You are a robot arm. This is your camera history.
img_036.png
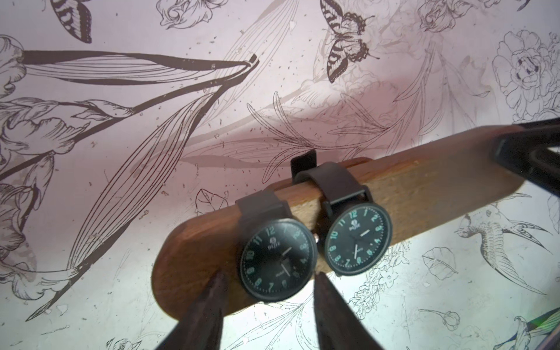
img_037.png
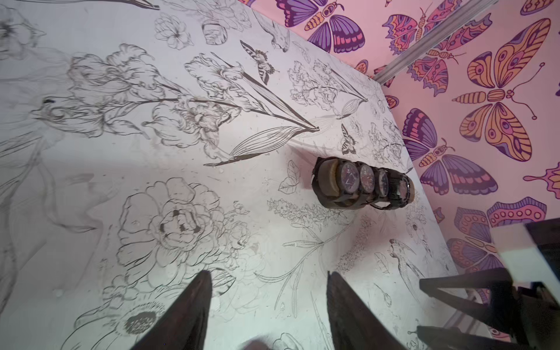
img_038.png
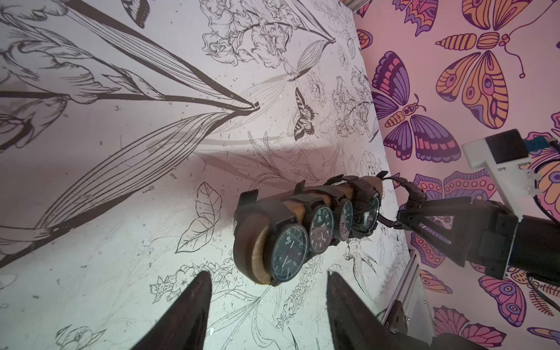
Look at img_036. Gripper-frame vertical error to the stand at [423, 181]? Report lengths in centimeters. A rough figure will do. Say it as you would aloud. Three centimetres up
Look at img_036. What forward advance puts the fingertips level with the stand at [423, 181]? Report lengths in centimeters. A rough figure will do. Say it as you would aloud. Four centimetres
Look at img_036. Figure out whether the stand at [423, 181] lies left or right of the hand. Right
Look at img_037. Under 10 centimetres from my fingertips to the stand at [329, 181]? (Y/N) N
